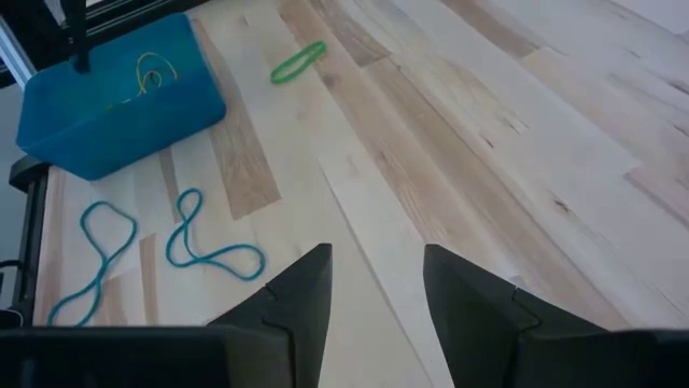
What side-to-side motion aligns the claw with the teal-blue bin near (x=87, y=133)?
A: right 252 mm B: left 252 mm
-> B
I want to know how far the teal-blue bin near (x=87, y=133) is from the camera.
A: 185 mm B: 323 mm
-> B
